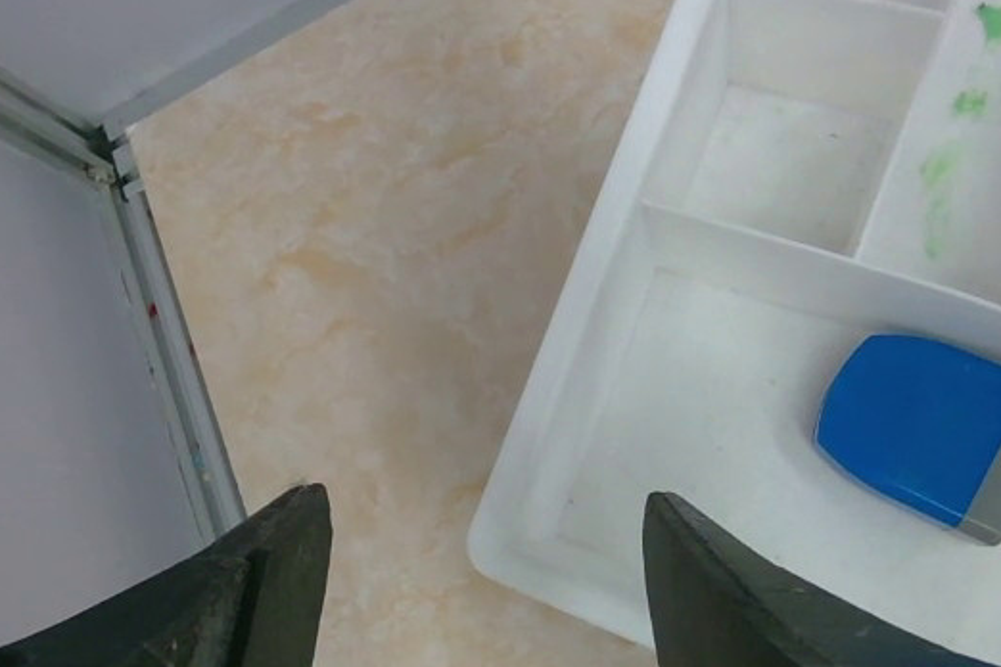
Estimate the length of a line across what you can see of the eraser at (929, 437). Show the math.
Real size: about 4.2 cm
Endpoints: (898, 501), (972, 352)
Size in pixels = sqrt((972 - 898)^2 + (501 - 352)^2) = 166 px
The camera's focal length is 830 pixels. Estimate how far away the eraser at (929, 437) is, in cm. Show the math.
Depth = focal length * real size / size in pixels = 830 * 4.2 / 166 = 21.0 cm
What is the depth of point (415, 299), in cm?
49.9
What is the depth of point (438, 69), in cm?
51.5
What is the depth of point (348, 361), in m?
0.506
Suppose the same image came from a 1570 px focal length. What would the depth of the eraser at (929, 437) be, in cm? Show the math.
Depth = focal length * real size / size in pixels = 1570 * 4.2 / 166 = 39.7 cm
